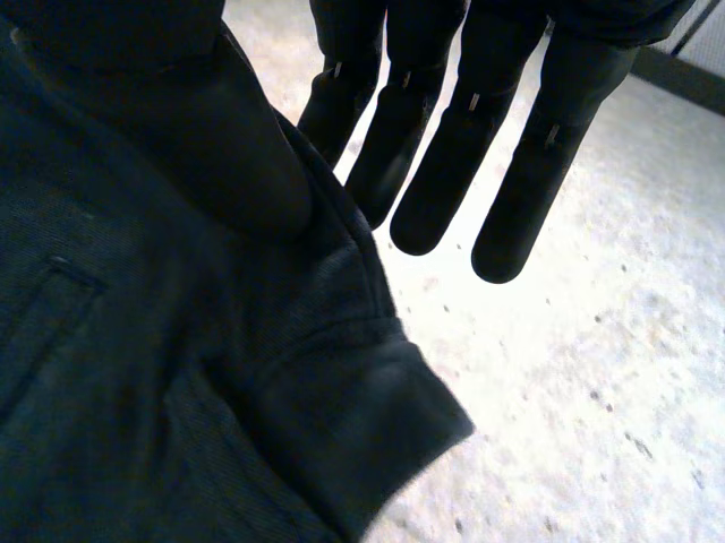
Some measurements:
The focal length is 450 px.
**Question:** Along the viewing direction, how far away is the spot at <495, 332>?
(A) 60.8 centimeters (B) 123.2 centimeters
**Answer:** A

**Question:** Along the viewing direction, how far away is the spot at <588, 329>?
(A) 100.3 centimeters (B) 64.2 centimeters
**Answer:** B

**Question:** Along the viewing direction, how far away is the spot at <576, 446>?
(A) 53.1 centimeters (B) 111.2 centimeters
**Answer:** A

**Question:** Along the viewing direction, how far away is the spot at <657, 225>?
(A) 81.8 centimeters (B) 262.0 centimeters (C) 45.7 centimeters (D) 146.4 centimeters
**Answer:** A

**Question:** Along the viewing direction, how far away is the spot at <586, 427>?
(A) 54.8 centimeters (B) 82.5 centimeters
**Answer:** A

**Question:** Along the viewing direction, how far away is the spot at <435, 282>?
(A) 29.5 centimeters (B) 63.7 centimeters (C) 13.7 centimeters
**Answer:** B

